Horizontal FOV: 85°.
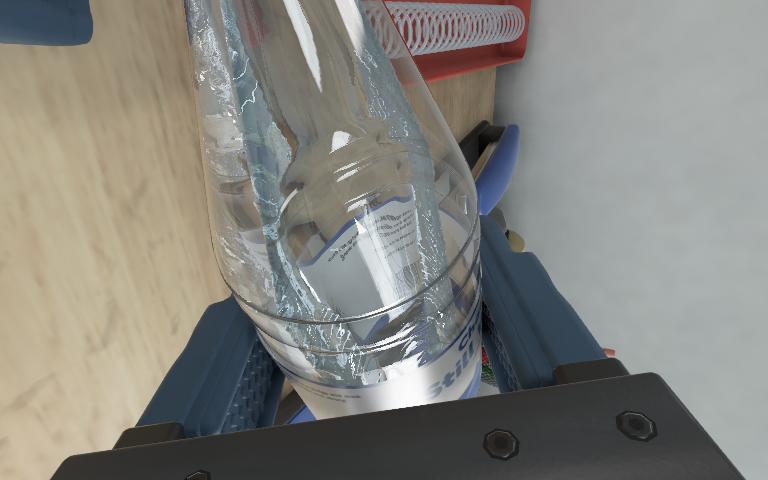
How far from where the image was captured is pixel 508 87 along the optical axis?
46.0cm

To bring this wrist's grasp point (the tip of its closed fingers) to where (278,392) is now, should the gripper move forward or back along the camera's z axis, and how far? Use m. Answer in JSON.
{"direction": "back", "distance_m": 0.033}

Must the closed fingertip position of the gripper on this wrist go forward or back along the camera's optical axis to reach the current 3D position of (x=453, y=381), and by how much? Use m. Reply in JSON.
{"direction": "back", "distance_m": 0.045}

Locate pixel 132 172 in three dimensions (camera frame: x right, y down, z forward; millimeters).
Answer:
(-100, -27, 168)

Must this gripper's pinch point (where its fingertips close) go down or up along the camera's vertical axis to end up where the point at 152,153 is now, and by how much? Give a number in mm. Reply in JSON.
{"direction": "up", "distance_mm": 46}

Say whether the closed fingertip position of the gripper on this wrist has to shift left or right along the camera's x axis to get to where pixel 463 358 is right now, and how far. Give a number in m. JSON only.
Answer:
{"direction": "right", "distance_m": 0.023}

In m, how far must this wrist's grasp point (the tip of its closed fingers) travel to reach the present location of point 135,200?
0.10

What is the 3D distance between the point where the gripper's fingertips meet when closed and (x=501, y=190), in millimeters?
251

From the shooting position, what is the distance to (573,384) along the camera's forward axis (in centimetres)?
6.3

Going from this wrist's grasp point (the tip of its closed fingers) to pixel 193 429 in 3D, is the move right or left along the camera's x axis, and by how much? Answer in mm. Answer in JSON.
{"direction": "left", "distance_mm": 34}

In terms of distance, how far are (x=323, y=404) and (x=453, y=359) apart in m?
0.03

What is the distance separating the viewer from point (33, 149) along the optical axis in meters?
0.14

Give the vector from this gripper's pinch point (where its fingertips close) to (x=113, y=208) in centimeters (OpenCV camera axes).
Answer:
(-10.3, -2.3, 1.2)

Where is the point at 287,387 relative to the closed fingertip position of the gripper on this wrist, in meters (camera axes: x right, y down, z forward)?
(-0.061, 0.088, 0.127)

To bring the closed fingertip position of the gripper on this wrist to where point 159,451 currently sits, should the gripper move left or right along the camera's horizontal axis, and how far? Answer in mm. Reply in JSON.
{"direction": "left", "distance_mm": 32}

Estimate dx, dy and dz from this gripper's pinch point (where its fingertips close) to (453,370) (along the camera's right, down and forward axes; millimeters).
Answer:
(20, 22, -49)

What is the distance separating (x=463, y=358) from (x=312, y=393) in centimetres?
3.8

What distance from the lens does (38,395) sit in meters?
0.16

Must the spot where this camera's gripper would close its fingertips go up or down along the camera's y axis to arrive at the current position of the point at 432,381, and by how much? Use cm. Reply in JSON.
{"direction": "down", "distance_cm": 2.4}
